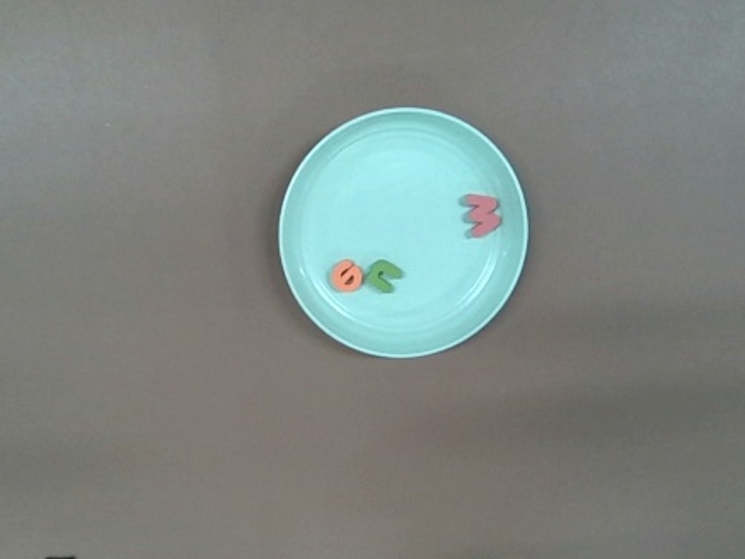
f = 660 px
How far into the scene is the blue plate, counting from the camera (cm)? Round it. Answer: 54 centimeters
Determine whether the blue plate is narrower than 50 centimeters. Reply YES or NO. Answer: YES
